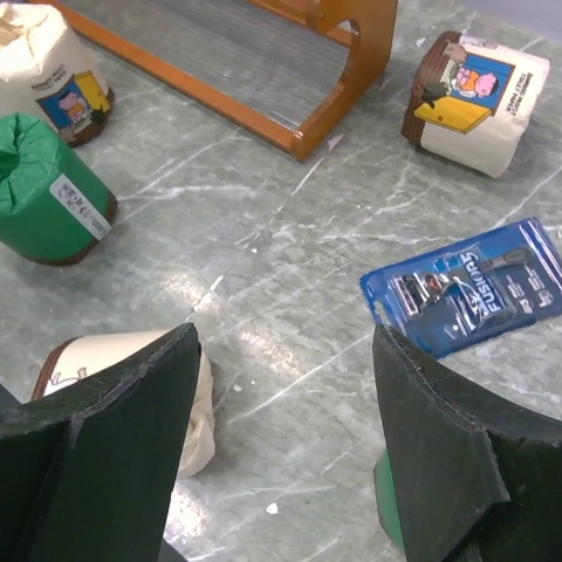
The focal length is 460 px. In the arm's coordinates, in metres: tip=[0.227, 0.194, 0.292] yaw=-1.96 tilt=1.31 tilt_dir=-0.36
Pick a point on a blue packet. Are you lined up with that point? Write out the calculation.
Blue packet: pixel (504, 280)
Going straight down, the gripper lands at: (322, 434)
Offset right in the image ≈ 0.179 m
Offset up in the image ≈ 0.143 m
Image right, in the arm's axes = (cos(yaw), sin(yaw)) = (cos(-1.96), sin(-1.96)) = (-0.379, -0.925)
Image up, in the arm's axes = (-sin(yaw), cos(yaw)) = (0.925, -0.379)
Move = offset right * image right + offset up * image up = 0.179 * (-0.379, -0.925) + 0.143 * (0.925, -0.379) = (0.064, -0.220) m
Goal = tip + move = (0.227, 0.194) + (0.064, -0.220) = (0.291, -0.026) m
Length of the move = sqrt(0.064^2 + (-0.220)^2) = 0.229 m
Lined up (within 0.02 m)? 0.229 >= 0.02, so no
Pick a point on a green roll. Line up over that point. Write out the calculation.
Green roll: pixel (12, 178)
Going straight down, the gripper lands at: (322, 434)
Offset right in the image ≈ -0.266 m
Offset up in the image ≈ 0.201 m
Image right, in the arm's axes = (cos(yaw), sin(yaw)) = (cos(-1.96), sin(-1.96)) = (-0.379, -0.925)
Image up, in the arm's axes = (-sin(yaw), cos(yaw)) = (0.925, -0.379)
Move = offset right * image right + offset up * image up = -0.266 * (-0.379, -0.925) + 0.201 * (0.925, -0.379) = (0.287, 0.170) m
Goal = tip + move = (0.227, 0.194) + (0.287, 0.170) = (0.514, 0.364) m
Length of the move = sqrt(0.287^2 + 0.170^2) = 0.334 m
Already lined up (within 0.02 m)? 0.334 >= 0.02, so no
